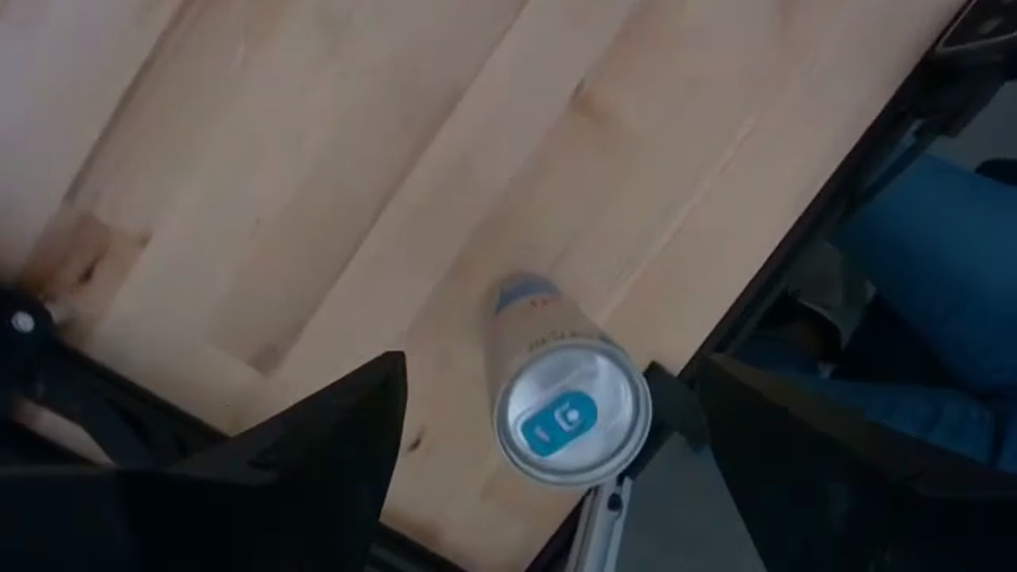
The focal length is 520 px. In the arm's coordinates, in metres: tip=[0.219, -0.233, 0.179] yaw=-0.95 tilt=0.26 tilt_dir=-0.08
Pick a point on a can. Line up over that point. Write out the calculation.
Can: at (569, 391)
Spot straight below the gripper: (477, 275)
Gap right in the picture ≈ 0.017 m
Gap up in the picture ≈ -0.023 m
Picture right, in the arm's axes = (cos(yaw), sin(yaw)) = (cos(-0.95), sin(-0.95)) = (0.582, -0.813)
Picture up, in the arm's axes = (-sin(yaw), cos(yaw)) = (0.813, 0.582)
Move = gap right · picture right + gap up · picture up = 0.017 · (0.582, -0.813) + (-0.023) · (0.813, 0.582) = (-0.009, -0.027) m
Goal = tip + move = (0.219, -0.233) + (-0.009, -0.027) = (0.210, -0.260) m
Distance to move = √((-0.009)² + (-0.027)²) = 0.028 m
Lined up before moving (within 0.02 m)? 0.028 ≥ 0.02, so no
